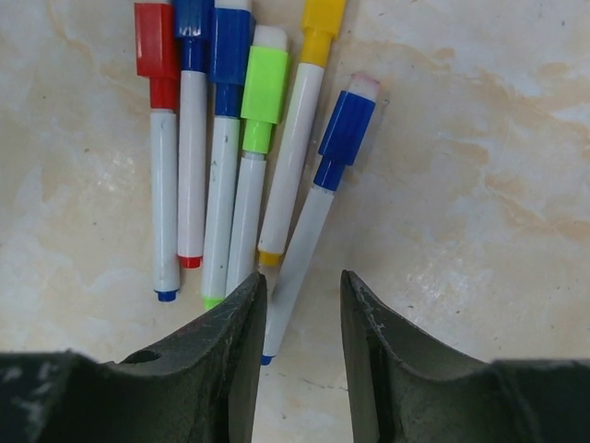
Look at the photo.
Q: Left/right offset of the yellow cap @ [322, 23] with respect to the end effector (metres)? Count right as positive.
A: 0.007
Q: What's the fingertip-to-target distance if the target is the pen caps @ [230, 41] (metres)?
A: 0.086
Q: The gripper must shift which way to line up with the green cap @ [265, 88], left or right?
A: left
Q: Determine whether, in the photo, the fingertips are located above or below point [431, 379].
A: above
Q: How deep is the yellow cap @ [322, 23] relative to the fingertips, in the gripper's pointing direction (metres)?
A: 0.054
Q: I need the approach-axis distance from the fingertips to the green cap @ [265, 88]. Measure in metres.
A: 0.041
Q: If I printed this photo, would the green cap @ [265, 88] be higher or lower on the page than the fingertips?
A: higher
